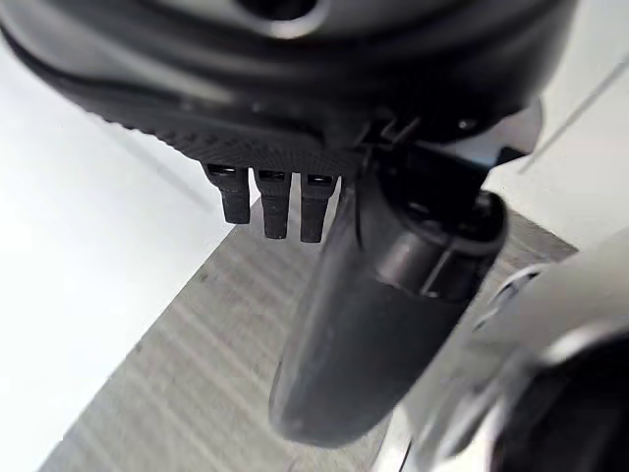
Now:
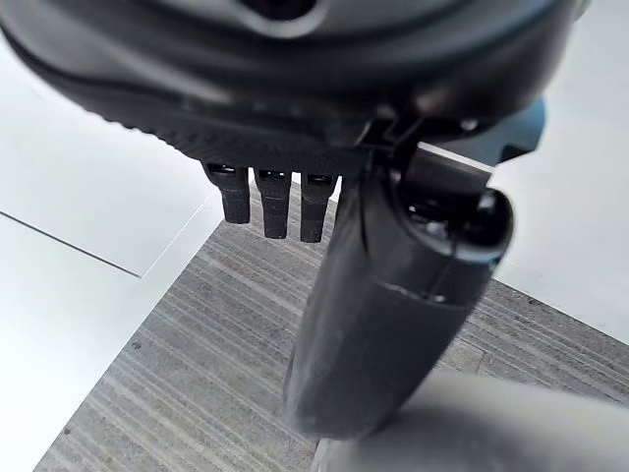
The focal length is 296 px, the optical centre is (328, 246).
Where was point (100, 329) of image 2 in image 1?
[174, 256]
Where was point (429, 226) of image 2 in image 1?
on the gripper
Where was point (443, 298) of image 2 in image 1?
on the gripper
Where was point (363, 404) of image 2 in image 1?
on the gripper
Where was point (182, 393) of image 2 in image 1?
[242, 327]
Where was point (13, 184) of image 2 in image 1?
hidden
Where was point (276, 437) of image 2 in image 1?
hidden
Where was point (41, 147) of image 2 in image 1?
hidden
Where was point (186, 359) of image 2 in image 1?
[247, 296]
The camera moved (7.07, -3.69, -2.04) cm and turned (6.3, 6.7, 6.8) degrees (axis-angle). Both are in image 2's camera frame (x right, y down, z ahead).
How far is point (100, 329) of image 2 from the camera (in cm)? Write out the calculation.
In image 1: (174, 256)
Lens distortion: small
Corrected for the turn = (174, 256) rotated by (-6.3, -6.7, -6.8) degrees = (129, 313)
Disparity in x = 129 − 100 = 29 px
Pixels from centre = 129 − 328 = -199 px
Depth = (focal length × move right − pixels from centre × move ahead) ÷ disparity = (296 × 7.07 − (-199) × (-2.04)) ÷ 29 = (2092.72 − 405.96) ÷ 29 = 1686.76 ÷ 29 = 58.2 cm
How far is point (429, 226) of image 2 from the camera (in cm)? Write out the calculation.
In image 1: it moves with the camera, so can't triangulate
Depth by eye ≈ 5.1 cm
